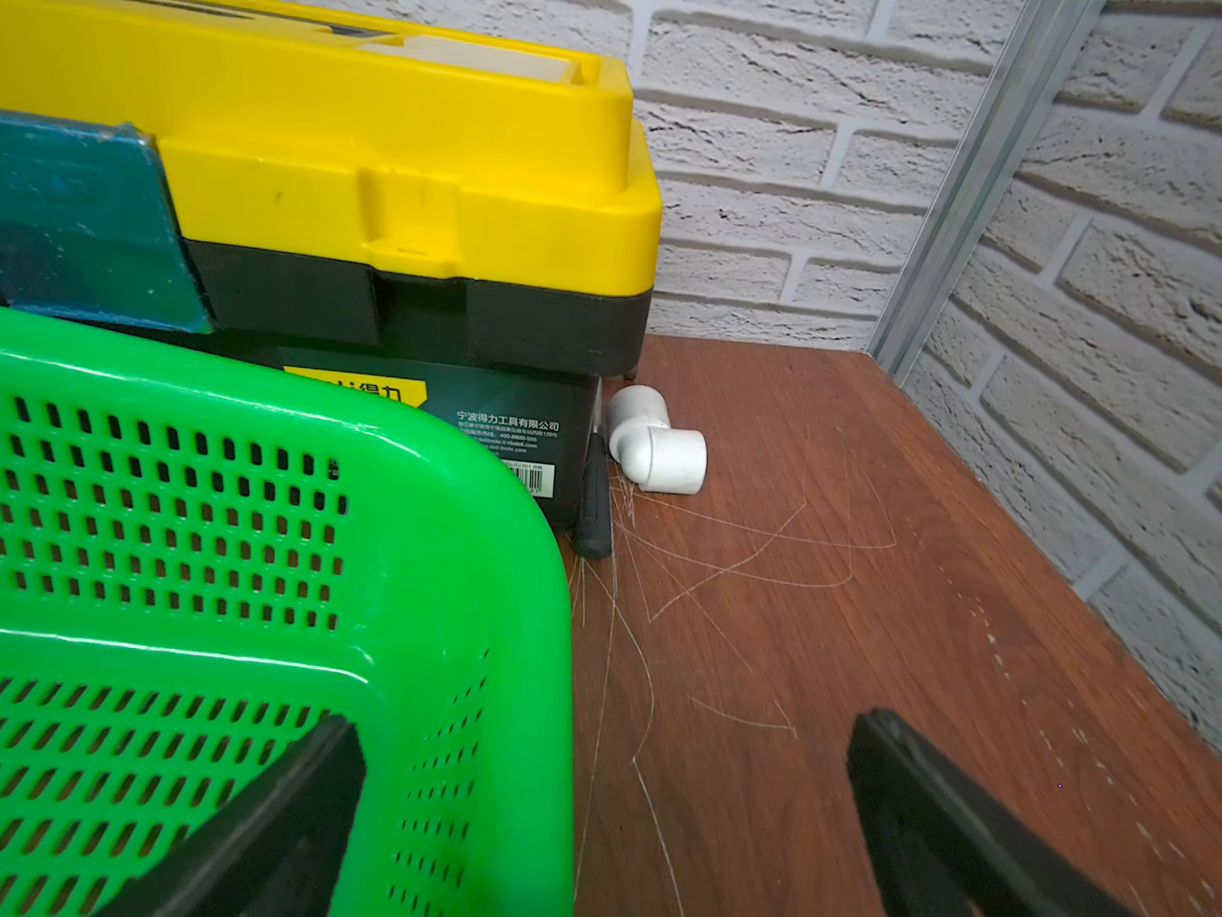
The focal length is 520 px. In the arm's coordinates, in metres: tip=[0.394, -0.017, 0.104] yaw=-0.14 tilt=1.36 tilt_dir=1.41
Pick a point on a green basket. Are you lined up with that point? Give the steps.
Green basket: at (209, 549)
Spot straight below the gripper: (582, 903)
Gap right in the image ≈ -0.130 m
Gap up in the image ≈ 0.068 m
Image right, in the arm's axes = (cos(yaw), sin(yaw)) = (cos(-0.14), sin(-0.14)) = (0.990, -0.140)
Image up, in the arm's axes = (-sin(yaw), cos(yaw)) = (0.140, 0.990)
Move = gap right × image right + gap up × image up = -0.130 × (0.990, -0.140) + 0.068 × (0.140, 0.990) = (-0.119, 0.086) m
New position = tip + move = (0.394, -0.017) + (-0.119, 0.086) = (0.275, 0.069) m
Distance to move = √((-0.119)² + 0.086²) = 0.147 m
Lined up (within 0.02 m)? 0.147 ≥ 0.02, so no
